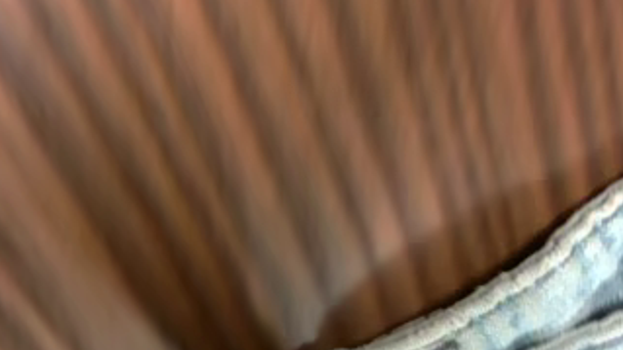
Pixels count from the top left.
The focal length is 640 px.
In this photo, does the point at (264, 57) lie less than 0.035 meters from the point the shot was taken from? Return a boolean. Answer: False
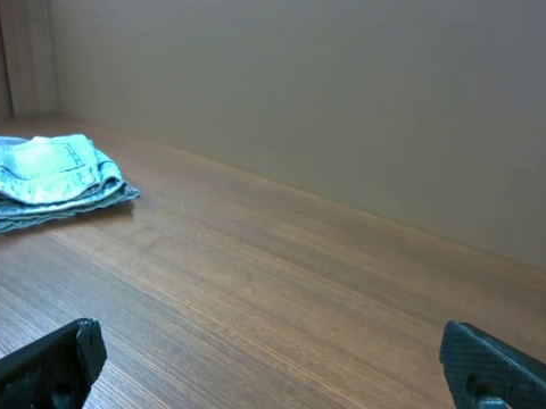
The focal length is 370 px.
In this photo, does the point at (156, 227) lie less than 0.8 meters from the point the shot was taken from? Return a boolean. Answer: True
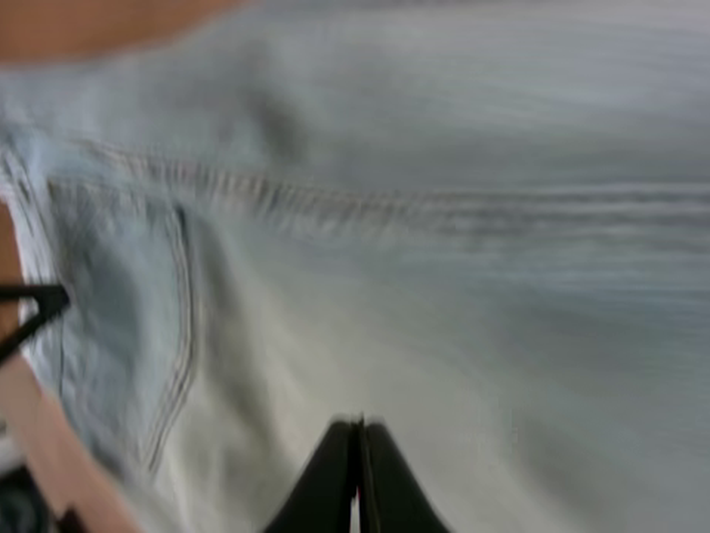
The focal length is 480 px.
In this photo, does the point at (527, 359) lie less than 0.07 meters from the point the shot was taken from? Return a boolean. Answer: False
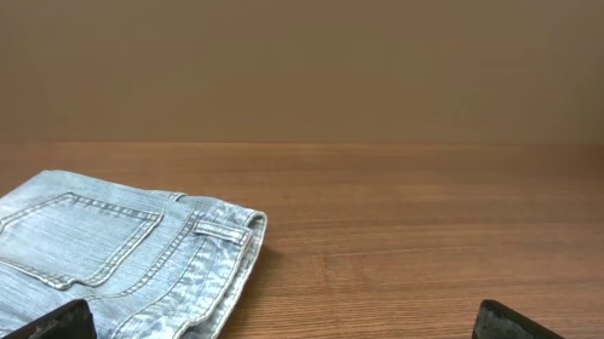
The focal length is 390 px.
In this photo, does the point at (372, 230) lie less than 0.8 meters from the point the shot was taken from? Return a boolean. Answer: True
